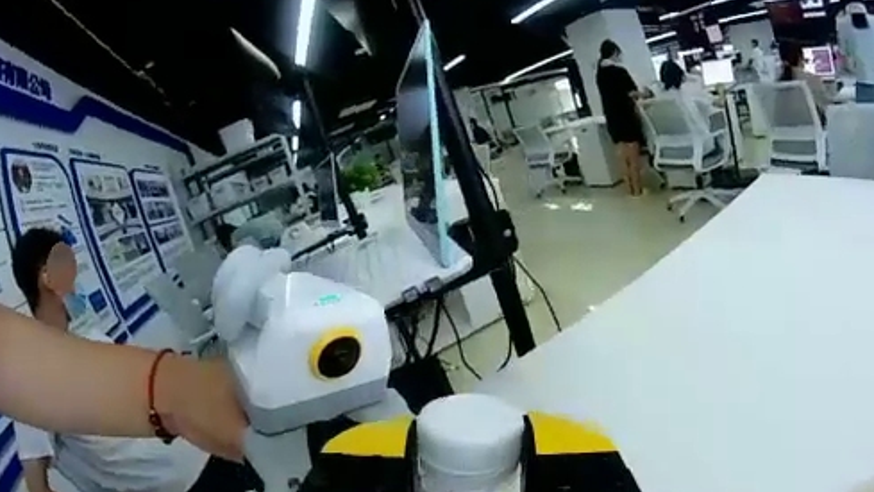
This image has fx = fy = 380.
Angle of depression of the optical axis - 14°
